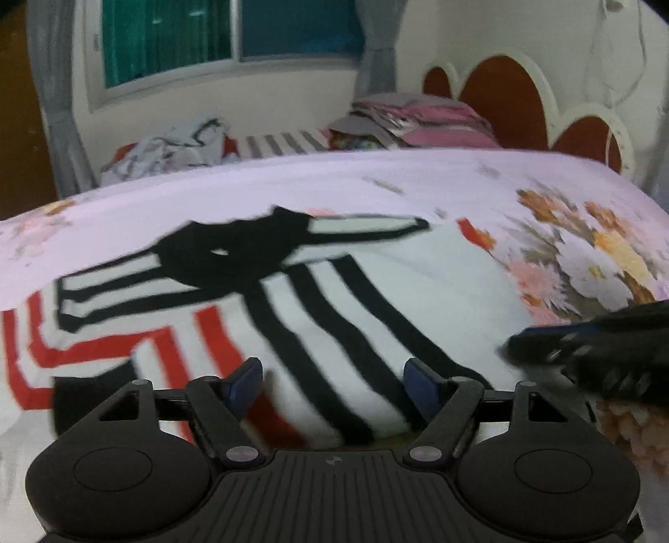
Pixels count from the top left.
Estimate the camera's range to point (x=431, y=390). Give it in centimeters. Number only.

11.0

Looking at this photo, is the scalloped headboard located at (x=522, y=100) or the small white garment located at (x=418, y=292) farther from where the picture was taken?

scalloped headboard

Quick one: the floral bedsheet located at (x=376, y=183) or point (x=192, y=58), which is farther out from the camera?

point (x=192, y=58)

